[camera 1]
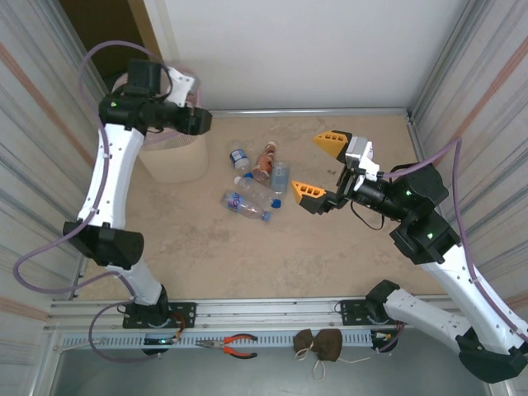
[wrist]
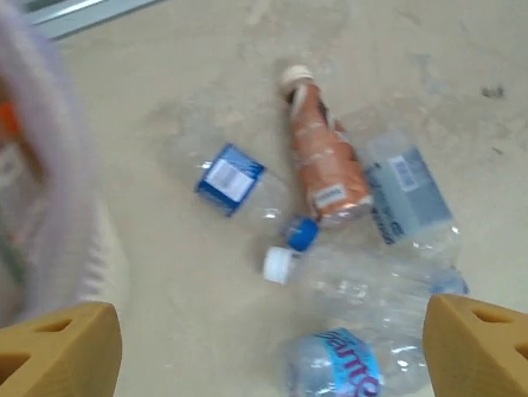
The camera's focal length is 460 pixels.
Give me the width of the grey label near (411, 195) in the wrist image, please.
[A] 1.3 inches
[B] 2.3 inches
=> [B]
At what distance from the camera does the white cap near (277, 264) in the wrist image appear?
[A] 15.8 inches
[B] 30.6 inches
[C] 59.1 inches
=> [A]
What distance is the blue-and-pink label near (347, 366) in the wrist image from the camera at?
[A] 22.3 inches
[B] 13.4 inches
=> [B]
